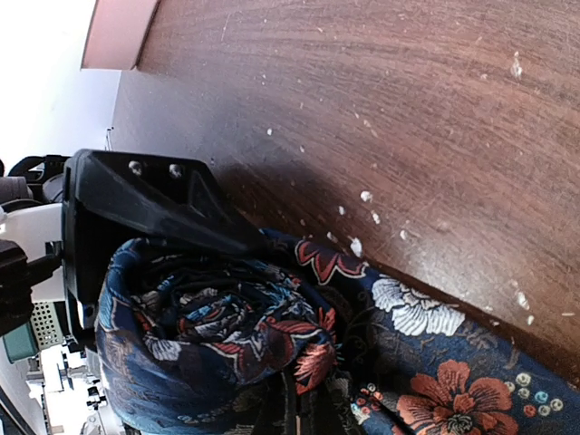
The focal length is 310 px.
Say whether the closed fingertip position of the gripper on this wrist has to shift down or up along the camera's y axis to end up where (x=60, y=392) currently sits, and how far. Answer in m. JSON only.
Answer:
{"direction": "down", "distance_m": 1.839}

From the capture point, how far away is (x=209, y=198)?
0.110 meters

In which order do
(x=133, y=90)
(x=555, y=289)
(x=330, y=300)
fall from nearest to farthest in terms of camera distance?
1. (x=555, y=289)
2. (x=330, y=300)
3. (x=133, y=90)

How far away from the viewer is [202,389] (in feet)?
0.207

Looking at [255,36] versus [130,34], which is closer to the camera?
[255,36]

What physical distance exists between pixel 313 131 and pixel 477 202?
0.198 ft

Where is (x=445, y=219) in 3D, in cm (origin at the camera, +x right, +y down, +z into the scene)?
(3.7, 0.1, 6.9)

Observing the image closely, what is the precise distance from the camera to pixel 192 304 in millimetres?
86

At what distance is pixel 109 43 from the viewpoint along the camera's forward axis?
31.0 centimetres

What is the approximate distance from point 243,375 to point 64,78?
2.354 feet

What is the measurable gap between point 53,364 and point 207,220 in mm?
3672

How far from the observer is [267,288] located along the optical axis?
9.4cm

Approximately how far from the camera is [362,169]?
0.290 ft

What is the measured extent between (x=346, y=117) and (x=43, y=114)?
72.4cm

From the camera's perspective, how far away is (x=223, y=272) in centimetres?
9.7

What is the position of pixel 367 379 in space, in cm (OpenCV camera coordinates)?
(2.1, 4.8, 8.0)

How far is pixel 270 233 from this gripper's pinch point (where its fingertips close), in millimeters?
54

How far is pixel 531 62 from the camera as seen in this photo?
0.161ft

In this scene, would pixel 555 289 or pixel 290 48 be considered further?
pixel 290 48

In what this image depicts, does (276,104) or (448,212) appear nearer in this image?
(448,212)

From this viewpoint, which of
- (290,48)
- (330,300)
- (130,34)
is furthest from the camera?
(130,34)

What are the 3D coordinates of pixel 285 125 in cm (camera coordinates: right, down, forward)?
(-0.3, -3.5, 11.5)

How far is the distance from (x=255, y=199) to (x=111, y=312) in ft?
0.255

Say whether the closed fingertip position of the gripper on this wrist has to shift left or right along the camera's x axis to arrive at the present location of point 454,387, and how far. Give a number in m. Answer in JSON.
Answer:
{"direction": "right", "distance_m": 0.036}

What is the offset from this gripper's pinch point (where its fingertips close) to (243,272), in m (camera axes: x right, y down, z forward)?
(-0.018, -0.036, 0.005)

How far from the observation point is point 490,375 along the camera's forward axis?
5.2 cm
